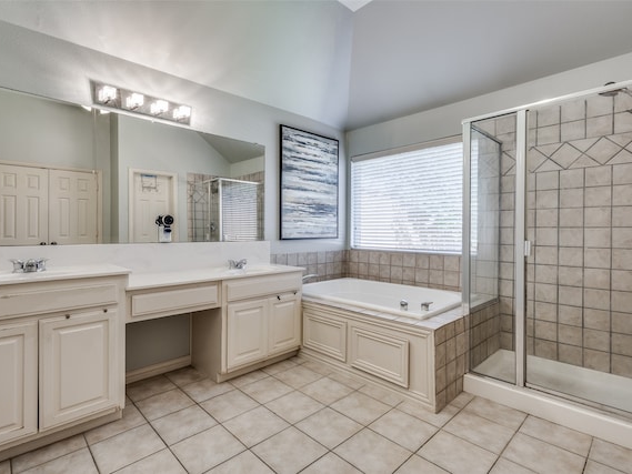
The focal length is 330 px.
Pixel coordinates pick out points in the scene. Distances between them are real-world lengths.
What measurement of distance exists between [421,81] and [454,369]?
2482 millimetres

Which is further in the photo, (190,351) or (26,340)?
(190,351)

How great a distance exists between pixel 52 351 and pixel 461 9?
3383 millimetres

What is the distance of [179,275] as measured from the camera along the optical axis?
2325mm

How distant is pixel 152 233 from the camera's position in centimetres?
244

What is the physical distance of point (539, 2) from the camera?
2.24 meters

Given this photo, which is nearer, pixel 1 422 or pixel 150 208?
pixel 1 422

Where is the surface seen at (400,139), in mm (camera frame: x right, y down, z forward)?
(910, -1061, 3577)

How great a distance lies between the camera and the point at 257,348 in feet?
8.31

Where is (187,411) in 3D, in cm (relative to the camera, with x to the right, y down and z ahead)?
(-81, 109, 200)

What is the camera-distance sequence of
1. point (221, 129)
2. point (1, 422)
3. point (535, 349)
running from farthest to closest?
point (221, 129) → point (535, 349) → point (1, 422)

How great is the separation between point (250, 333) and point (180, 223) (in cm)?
104

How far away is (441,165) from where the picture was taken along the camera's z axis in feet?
10.8

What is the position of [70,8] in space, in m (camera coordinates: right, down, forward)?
(-1.50, -1.40, 1.93)

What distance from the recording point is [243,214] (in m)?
3.01

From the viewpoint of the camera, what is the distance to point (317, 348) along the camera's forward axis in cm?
276

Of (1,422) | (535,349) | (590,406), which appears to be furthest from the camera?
(535,349)

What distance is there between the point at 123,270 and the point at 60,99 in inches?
48.2

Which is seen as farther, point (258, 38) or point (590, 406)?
point (258, 38)

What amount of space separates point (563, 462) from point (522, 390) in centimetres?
53

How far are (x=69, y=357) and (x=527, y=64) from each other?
12.1 ft

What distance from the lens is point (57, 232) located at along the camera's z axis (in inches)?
78.9

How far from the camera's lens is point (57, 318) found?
1.61 m
